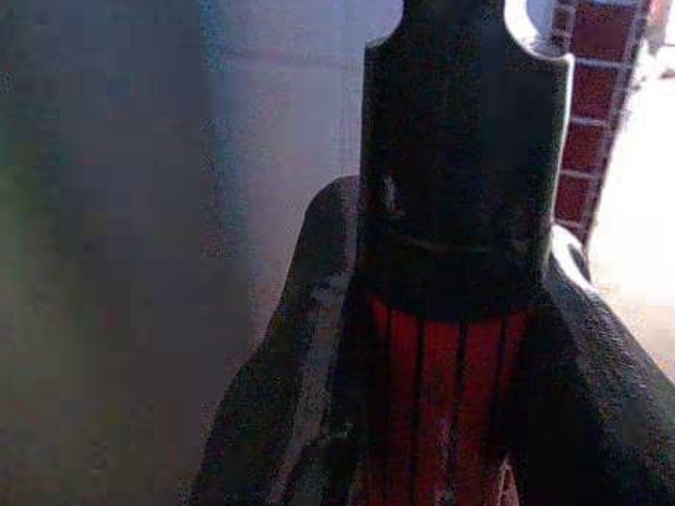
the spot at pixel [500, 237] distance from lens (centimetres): 6.3
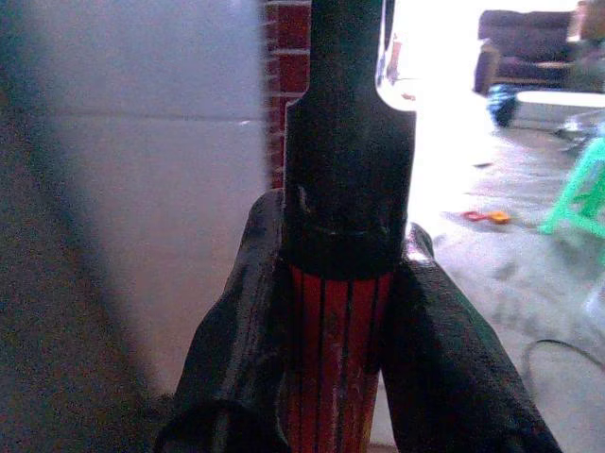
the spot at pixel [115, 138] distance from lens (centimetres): 51.5
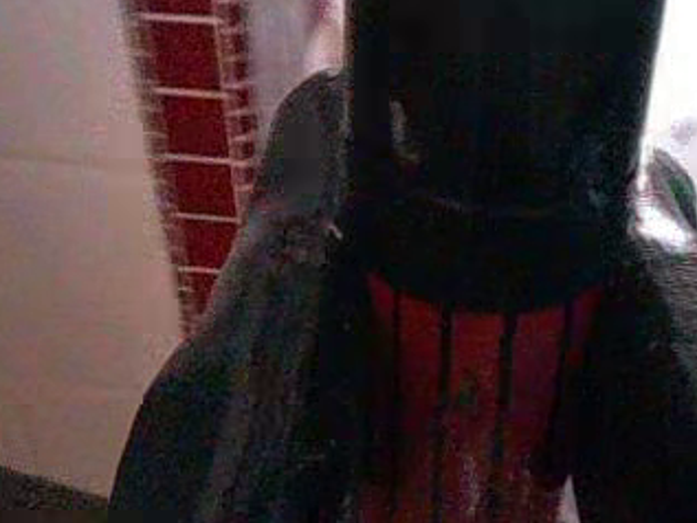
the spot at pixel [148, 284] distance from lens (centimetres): 65.1
